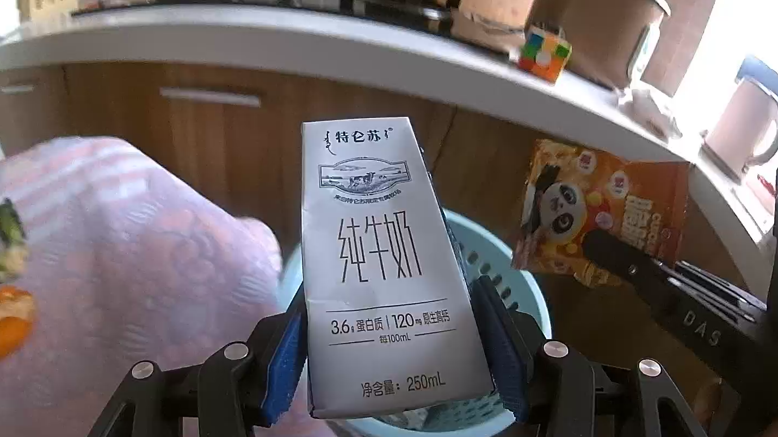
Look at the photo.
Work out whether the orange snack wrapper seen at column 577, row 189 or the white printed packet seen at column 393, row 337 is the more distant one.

the orange snack wrapper

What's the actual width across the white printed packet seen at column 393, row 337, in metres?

0.052 metres

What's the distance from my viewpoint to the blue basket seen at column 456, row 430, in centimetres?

21.4 centimetres

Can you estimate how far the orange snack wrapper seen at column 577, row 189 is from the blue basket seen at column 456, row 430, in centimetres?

19.7 centimetres

